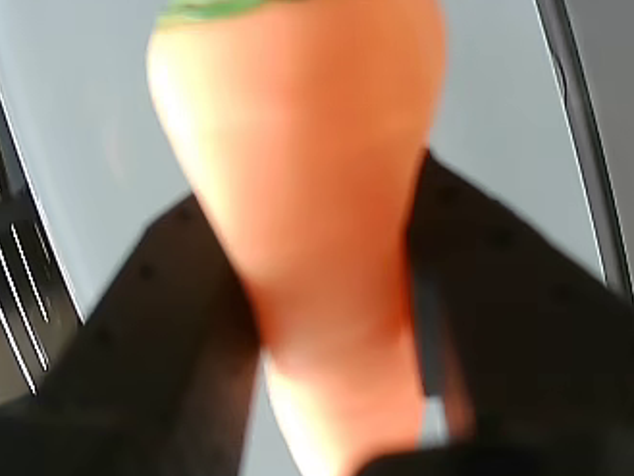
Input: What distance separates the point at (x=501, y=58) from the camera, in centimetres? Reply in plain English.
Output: The point at (x=501, y=58) lies at roughly 56.6 cm from the camera.
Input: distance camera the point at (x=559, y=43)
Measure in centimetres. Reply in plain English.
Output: Seen from the camera, the point at (x=559, y=43) lies at a depth of 56.7 cm.
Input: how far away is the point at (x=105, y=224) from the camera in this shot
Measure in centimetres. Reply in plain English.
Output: In camera coordinates, the point at (x=105, y=224) has a depth of 51.8 cm.
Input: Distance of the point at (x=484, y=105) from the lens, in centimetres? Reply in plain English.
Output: The depth of the point at (x=484, y=105) is 56.9 cm.
